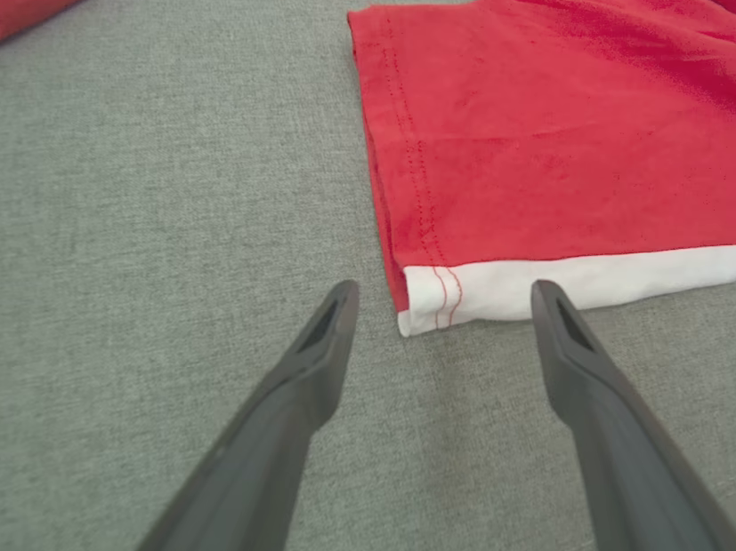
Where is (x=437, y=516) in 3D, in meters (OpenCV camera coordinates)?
(0.020, 0.068, 0.124)

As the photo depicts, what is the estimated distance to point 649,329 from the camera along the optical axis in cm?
15.2

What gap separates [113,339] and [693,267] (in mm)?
205

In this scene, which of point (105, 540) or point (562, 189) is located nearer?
point (105, 540)

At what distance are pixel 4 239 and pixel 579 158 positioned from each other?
20.5cm

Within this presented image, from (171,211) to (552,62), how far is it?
0.180 metres

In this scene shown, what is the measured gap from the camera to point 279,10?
205mm

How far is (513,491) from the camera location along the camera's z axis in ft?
0.417

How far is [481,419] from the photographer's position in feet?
0.440

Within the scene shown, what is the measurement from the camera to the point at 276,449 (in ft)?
0.235

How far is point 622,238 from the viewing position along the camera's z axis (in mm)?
160

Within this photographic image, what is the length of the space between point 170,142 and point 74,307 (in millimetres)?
63

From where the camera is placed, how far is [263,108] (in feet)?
0.567

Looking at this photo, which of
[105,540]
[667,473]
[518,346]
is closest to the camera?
[667,473]

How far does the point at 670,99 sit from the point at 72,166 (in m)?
0.259

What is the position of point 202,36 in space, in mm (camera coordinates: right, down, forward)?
(-70, -102, 190)

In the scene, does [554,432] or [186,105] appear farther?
[186,105]

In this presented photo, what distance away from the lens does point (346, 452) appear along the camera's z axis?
0.128m

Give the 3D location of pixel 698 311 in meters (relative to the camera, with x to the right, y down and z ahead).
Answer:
(0.132, 0.015, 0.156)

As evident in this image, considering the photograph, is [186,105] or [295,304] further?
[186,105]

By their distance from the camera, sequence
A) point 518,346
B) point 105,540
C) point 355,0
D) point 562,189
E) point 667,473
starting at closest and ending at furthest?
point 667,473, point 105,540, point 518,346, point 562,189, point 355,0

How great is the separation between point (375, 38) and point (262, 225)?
0.093m

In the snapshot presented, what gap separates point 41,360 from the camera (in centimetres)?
13.3
